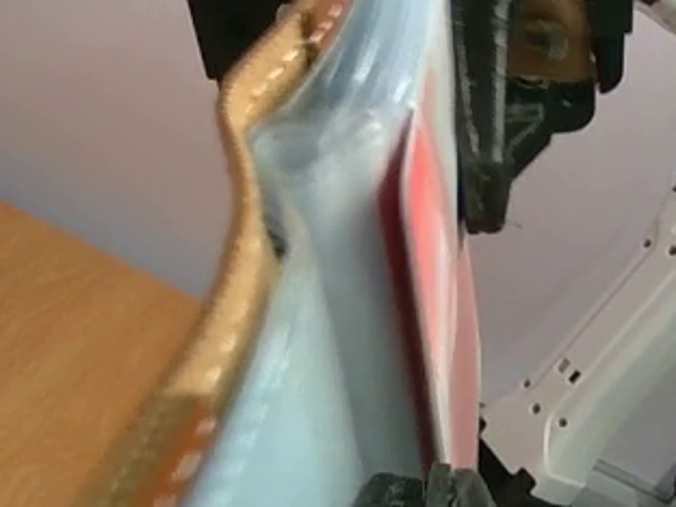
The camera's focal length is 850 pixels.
The point at (152, 367) appears at a camera distance of 69.9 centimetres.
The point at (222, 29) appears at a camera distance of 19.2 centimetres.
The point at (122, 410) appears at a camera distance of 64.0 centimetres.
